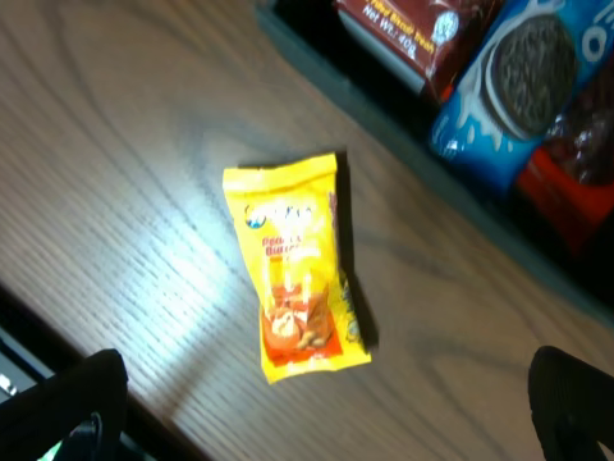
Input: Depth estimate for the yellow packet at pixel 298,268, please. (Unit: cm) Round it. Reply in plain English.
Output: Roughly 23 centimeters from the viewpoint.
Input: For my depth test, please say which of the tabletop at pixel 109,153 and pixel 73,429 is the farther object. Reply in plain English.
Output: That's the tabletop at pixel 109,153.
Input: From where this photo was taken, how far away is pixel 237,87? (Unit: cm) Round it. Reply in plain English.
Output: 24 centimeters or so.
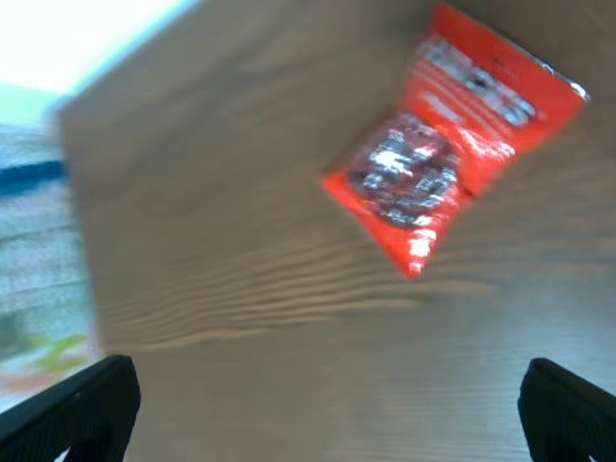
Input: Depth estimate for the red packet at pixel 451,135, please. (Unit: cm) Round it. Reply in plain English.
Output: Roughly 27 centimeters from the viewpoint.
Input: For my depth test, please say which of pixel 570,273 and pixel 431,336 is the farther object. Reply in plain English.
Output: That's pixel 431,336.
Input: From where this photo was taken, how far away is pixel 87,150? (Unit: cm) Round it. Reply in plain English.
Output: 54 centimeters or so.
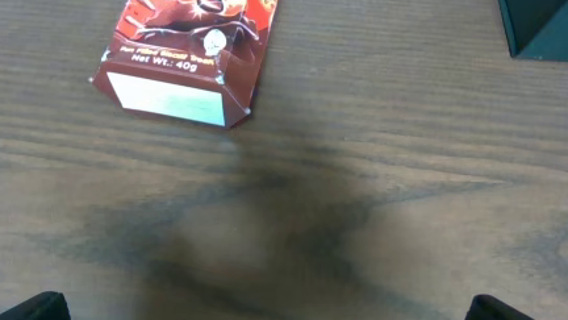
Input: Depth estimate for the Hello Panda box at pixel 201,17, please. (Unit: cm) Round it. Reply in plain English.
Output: Roughly 20 centimeters from the viewpoint.
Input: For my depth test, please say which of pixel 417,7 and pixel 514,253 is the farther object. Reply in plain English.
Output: That's pixel 417,7.
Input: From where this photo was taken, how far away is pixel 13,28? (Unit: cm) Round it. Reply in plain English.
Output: 24 centimeters or so.
